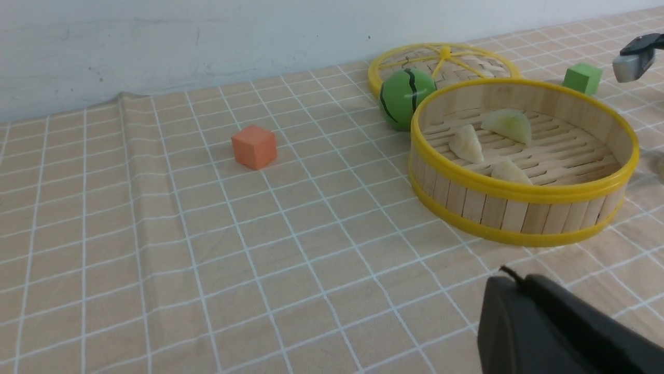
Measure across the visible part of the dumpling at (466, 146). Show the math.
Physical span ≈ 2.9 cm
Edge pixels: (453, 152), (479, 141)
Span in the image = √((479 − 453)² + (152 − 141)²) = 28 px
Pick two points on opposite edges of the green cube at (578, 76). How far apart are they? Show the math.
Physical span ≈ 4.6 cm
Edge pixels: (566, 72), (599, 83)
Span in the image = √((599 − 566)² + (83 − 72)²) = 35 px
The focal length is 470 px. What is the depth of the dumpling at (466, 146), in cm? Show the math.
Distance = focal length × physical span ÷ span in the image = 470 × 2.9 ÷ 28 = 48.7 cm
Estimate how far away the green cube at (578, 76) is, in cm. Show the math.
Distance = focal length × physical span ÷ span in the image = 470 × 4.6 ÷ 35 = 61.8 cm
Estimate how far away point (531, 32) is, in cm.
88.8
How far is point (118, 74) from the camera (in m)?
0.660
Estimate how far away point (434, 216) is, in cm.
48.2
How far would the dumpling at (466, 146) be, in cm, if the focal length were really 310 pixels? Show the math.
Distance = focal length × physical span ÷ span in the image = 310 × 2.9 ÷ 28 = 32.1 cm
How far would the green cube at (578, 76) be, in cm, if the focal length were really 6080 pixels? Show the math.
Distance = focal length × physical span ÷ span in the image = 6080 × 4.6 ÷ 35 = 799.1 cm
